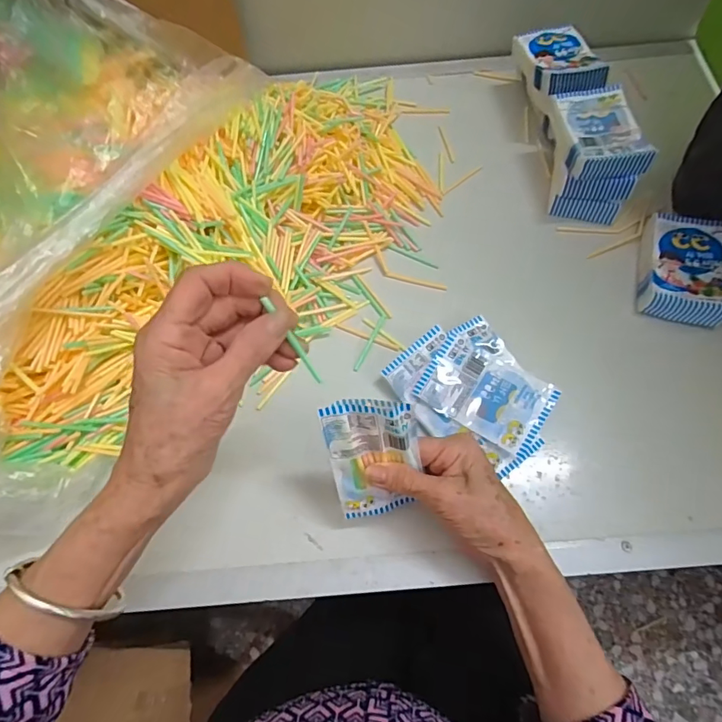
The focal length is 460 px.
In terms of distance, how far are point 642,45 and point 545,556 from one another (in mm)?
698

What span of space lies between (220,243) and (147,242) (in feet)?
0.221

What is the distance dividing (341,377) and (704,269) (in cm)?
35.5

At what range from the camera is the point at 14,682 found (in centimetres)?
23.0

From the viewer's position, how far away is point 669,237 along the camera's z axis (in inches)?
17.88

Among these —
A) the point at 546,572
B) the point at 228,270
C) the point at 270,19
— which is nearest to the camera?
the point at 228,270

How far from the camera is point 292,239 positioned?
468mm

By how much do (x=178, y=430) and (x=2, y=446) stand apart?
24.4cm

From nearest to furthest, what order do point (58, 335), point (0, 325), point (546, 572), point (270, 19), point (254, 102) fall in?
1. point (546, 572)
2. point (0, 325)
3. point (58, 335)
4. point (254, 102)
5. point (270, 19)

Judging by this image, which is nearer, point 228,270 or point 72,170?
point 228,270

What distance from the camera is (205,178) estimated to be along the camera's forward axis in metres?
0.466

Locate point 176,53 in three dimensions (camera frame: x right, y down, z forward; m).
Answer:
(-0.193, -0.323, 0.486)

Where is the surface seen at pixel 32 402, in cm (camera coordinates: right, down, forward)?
(-28.1, 3.5, 39.5)

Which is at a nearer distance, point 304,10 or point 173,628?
point 304,10

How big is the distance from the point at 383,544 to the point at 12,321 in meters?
0.334

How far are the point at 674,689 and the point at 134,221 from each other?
3.747ft

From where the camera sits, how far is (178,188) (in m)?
0.451

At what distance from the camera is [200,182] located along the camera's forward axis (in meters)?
0.460

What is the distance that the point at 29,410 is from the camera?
392 millimetres

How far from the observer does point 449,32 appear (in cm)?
70.5

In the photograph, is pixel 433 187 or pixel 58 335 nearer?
pixel 58 335

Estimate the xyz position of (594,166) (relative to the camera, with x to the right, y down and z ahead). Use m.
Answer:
(0.224, -0.186, 0.443)

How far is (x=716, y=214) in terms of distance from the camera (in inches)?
16.94
